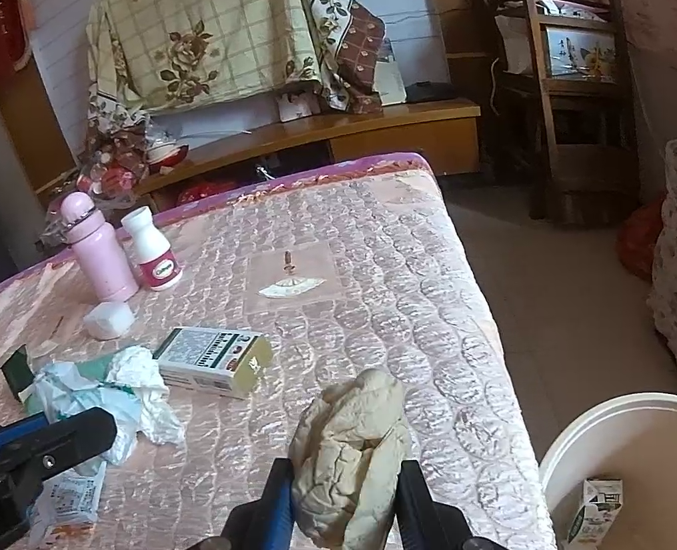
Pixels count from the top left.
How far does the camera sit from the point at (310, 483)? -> ~9.3 centimeters
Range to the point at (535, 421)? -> ~70.9 centimeters
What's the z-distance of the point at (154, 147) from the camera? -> ~151.9 centimeters
